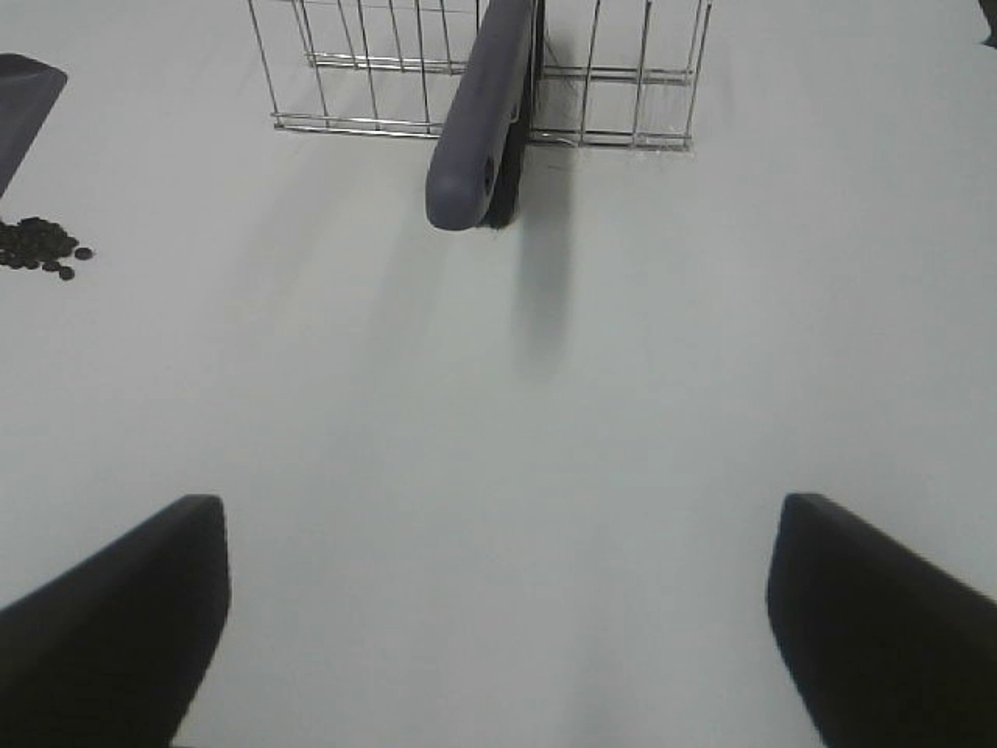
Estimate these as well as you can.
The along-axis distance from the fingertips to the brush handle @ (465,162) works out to 24.1 centimetres.
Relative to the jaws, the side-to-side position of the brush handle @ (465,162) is 1.0 centimetres to the left.
